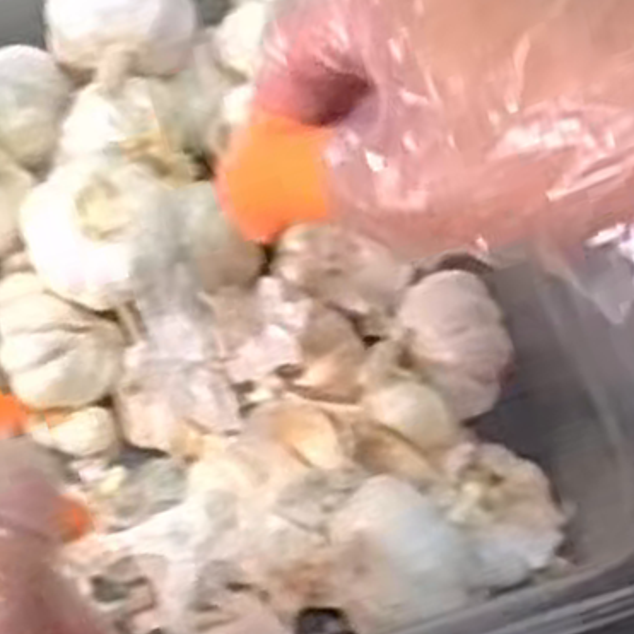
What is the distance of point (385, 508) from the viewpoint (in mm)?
433

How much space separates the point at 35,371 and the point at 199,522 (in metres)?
0.081

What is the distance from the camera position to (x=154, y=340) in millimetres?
466

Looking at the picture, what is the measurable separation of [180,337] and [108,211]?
5.1 centimetres

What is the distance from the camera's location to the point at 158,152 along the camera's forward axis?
0.498 metres

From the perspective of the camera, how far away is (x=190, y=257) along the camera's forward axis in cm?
48.3

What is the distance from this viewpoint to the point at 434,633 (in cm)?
42.2

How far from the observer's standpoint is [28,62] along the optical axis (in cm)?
51.7

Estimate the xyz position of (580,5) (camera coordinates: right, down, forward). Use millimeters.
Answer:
(53, -63, 289)

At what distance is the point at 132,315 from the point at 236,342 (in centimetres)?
3.8

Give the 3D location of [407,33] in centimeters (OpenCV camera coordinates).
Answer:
(1.9, -6.2, 30.4)

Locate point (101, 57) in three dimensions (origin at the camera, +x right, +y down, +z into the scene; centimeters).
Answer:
(-8.1, -9.6, 50.1)

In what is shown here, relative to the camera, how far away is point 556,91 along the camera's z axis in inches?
11.15

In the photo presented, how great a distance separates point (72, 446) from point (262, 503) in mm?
75

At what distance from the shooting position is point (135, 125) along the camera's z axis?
494 millimetres

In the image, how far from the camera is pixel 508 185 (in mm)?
294

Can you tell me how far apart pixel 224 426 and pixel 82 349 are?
58 millimetres
